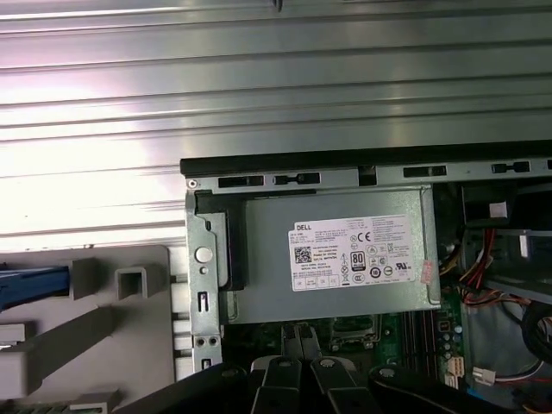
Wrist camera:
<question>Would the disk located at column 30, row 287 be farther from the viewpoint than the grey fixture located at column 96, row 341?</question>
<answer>no</answer>
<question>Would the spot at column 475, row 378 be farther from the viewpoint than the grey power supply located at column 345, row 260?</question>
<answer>yes</answer>
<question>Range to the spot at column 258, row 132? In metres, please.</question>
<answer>Roughly 0.376 m.</answer>
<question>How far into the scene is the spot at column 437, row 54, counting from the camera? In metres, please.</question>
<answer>Depth: 0.387 m.</answer>
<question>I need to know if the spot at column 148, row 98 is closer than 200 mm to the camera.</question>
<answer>no</answer>
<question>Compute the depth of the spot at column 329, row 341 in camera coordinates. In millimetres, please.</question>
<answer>346 mm or so.</answer>
